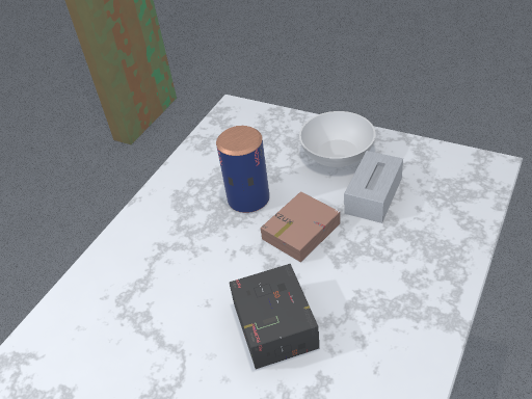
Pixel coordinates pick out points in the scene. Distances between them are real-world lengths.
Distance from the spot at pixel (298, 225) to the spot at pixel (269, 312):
166 mm
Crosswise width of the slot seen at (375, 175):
12 mm
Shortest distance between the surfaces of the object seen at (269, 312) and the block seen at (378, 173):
152 mm
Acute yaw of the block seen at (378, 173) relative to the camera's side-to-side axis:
65°
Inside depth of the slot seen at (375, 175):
7 mm
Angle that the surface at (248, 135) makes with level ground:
0°
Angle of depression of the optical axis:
44°
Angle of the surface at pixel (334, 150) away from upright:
90°
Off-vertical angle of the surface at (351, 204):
0°
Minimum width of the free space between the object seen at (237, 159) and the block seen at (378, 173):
117 mm
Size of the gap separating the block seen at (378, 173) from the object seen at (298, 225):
20 mm
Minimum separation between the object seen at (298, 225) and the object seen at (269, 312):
42 mm
